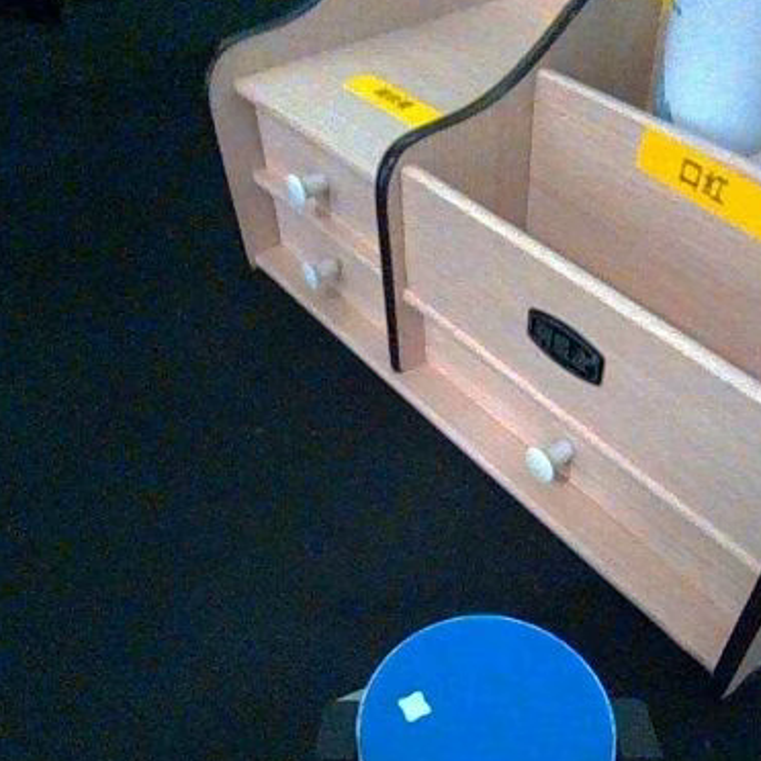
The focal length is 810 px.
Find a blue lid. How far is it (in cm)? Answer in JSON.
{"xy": [485, 723], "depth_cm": 14.6}
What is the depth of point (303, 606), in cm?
25.5
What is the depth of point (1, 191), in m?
0.425
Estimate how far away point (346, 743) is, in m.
0.147
